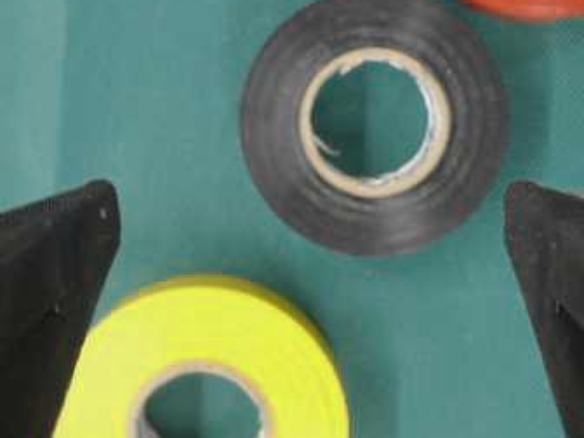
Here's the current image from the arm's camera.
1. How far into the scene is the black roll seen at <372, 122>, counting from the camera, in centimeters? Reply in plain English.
The black roll seen at <372, 122> has a depth from the camera of 28.6 centimeters.
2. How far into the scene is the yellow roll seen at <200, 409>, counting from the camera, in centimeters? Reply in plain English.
The yellow roll seen at <200, 409> has a depth from the camera of 29.6 centimeters.
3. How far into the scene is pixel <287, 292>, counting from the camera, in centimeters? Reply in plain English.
Pixel <287, 292> has a depth from the camera of 29.4 centimeters.
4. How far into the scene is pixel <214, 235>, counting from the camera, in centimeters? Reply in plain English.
Pixel <214, 235> has a depth from the camera of 29.2 centimeters.
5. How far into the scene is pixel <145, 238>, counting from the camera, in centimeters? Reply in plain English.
Pixel <145, 238> has a depth from the camera of 29.2 centimeters.
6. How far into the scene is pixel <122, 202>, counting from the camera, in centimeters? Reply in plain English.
Pixel <122, 202> has a depth from the camera of 29.1 centimeters.
